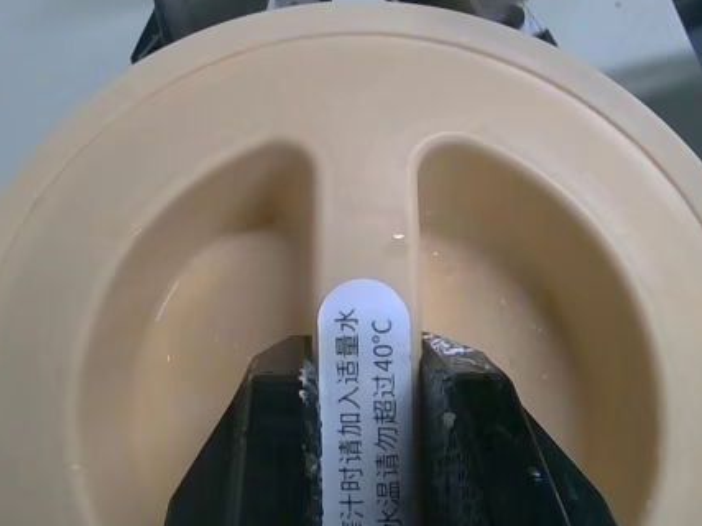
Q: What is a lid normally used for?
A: A lid is normally used to cover and close a container.
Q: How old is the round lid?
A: I can't tell the lid's age from the photo.
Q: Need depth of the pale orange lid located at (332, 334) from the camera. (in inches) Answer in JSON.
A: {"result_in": 3.6}
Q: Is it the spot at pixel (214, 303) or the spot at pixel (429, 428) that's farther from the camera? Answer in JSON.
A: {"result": "spot at pixel (214, 303)"}
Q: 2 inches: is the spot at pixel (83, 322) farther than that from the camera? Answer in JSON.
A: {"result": true}
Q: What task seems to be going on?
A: A gripper seems to be grasping the central handle of a round beige lid.
